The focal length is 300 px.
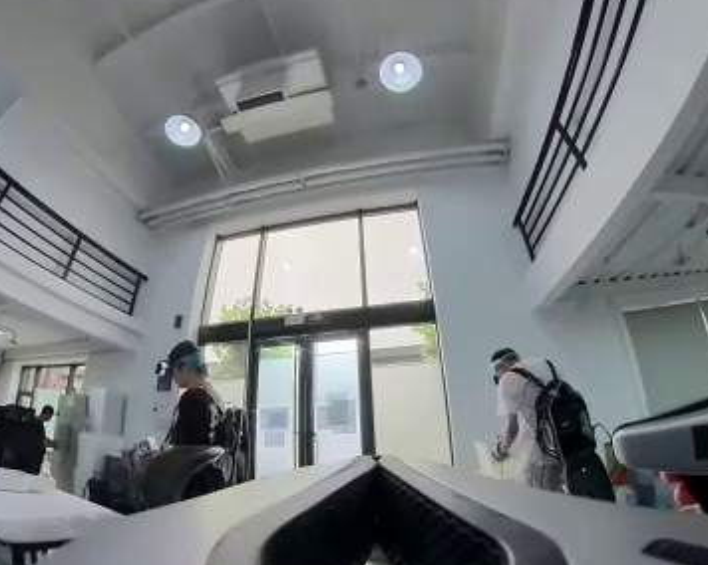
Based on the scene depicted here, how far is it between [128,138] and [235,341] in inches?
161.49

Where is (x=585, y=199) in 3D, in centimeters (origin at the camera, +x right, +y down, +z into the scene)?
(194.2, -74.0, 211.3)

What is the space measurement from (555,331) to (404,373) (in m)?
1.968

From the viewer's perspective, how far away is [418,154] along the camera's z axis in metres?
4.255

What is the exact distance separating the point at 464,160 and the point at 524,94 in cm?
128.0

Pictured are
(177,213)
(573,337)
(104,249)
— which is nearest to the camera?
(573,337)

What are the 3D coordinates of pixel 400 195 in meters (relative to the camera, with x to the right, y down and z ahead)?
(0.692, -1.310, 4.416)

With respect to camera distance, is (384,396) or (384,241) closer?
(384,396)

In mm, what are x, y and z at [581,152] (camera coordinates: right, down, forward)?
(2043, -1235, 2224)

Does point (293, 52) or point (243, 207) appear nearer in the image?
point (293, 52)

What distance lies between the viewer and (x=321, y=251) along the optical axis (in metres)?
4.425

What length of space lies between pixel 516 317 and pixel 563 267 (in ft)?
3.153

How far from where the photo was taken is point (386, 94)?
13.544ft

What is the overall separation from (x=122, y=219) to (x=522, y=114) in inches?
247.02

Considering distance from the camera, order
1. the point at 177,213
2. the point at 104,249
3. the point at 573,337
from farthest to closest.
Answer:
the point at 177,213, the point at 104,249, the point at 573,337

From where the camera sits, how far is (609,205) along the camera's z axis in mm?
1812

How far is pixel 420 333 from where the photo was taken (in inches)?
149.34

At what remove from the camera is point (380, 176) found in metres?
4.451

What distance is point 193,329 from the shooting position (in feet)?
13.720

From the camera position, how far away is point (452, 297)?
358.5 centimetres

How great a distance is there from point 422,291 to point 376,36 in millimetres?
3476

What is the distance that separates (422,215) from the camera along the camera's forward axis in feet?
13.413
